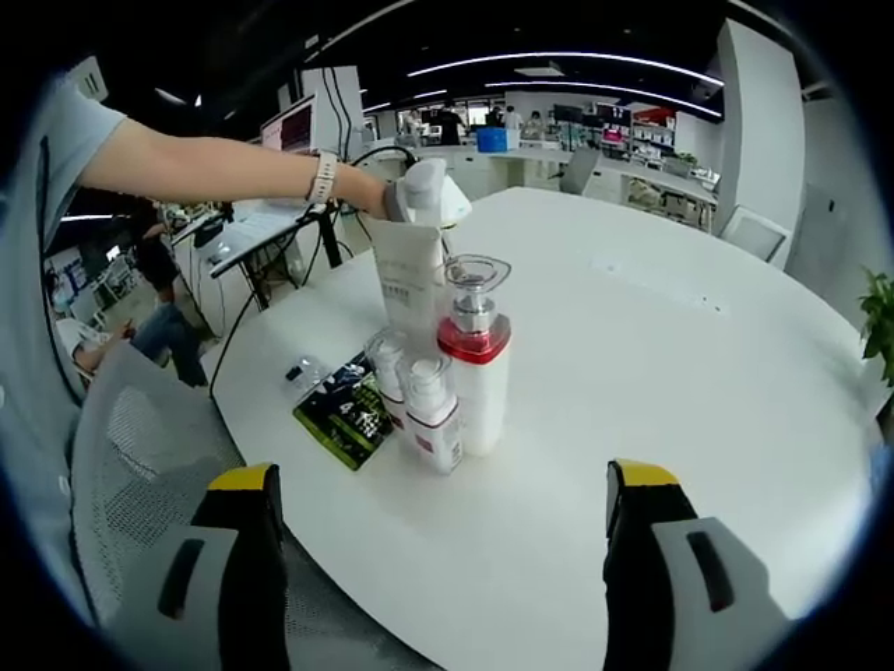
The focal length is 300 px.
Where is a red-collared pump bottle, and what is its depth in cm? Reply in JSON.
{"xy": [477, 332], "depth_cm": 16.2}
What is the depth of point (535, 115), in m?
4.063
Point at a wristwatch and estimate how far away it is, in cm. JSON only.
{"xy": [324, 181], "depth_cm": 25.2}
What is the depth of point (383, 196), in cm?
28.8
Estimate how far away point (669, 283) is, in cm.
41.9
